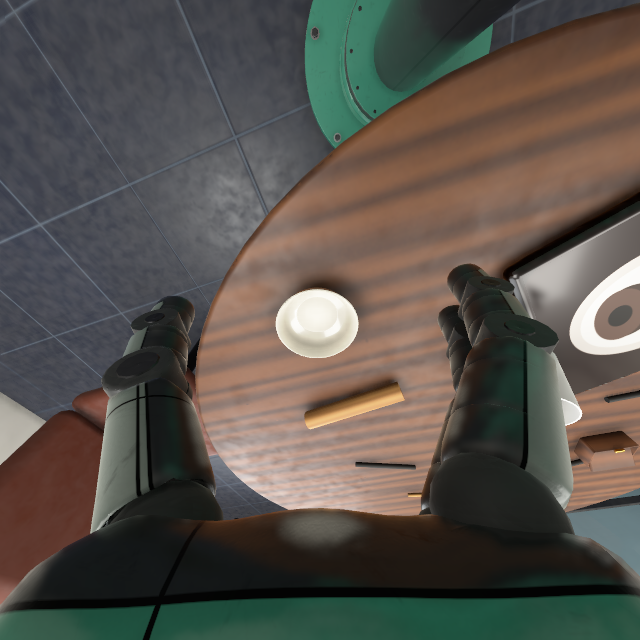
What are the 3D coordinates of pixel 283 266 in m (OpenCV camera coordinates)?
(-0.052, -0.076, 0.339)

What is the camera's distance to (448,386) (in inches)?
18.73

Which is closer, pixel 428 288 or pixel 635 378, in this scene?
pixel 428 288

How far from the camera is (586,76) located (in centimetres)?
23.7

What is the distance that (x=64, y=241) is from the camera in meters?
1.017

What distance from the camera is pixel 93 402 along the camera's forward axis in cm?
90.3

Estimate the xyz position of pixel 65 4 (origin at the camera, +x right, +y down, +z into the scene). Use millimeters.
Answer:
(-715, -886, 670)

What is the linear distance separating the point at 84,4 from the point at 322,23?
26.45 inches

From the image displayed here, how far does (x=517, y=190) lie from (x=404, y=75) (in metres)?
0.506

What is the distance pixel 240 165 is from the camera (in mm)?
877

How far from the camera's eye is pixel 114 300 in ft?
3.841

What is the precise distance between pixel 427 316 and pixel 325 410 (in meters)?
0.265

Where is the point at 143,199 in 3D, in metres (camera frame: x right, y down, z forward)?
(-0.691, -0.472, 0.934)

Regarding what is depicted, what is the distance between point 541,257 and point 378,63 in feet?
2.192

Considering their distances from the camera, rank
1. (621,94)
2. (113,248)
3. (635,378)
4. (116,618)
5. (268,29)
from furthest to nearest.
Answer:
(113,248) > (268,29) > (635,378) > (621,94) > (116,618)

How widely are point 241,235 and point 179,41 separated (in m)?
0.565

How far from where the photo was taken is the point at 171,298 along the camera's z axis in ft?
0.397

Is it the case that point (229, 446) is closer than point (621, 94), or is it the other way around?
point (621, 94)

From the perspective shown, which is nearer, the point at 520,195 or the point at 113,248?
the point at 520,195

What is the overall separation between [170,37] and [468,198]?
101.5cm

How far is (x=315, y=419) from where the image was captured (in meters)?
0.479

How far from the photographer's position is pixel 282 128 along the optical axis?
821mm

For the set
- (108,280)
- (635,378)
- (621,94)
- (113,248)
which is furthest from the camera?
(108,280)
